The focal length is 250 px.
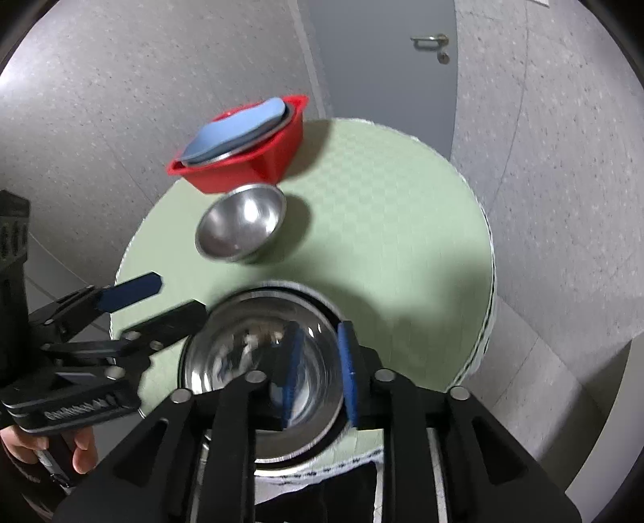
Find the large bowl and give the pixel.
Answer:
(231, 345)

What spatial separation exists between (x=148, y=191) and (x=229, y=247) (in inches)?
46.64

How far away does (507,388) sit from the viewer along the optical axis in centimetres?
77.3

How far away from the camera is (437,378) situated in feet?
0.563

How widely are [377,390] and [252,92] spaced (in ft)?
4.538

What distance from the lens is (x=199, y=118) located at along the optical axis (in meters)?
0.996

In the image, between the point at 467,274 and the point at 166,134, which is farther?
the point at 166,134

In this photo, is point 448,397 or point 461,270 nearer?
point 448,397

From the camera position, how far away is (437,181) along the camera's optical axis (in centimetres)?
28.4

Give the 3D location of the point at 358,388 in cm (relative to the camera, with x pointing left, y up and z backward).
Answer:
(-1.5, -4.1, -7.5)

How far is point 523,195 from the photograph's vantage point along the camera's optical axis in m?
0.619

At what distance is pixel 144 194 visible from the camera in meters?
1.091

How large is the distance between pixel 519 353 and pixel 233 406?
131.9 cm

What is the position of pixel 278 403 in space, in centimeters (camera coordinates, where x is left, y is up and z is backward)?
(1.1, -4.4, -7.1)

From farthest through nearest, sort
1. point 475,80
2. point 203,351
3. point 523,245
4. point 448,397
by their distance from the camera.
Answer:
point 523,245 > point 475,80 > point 203,351 > point 448,397

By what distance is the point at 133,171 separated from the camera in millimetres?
969

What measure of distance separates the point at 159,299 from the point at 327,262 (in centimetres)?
22.8

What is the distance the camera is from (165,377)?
223mm
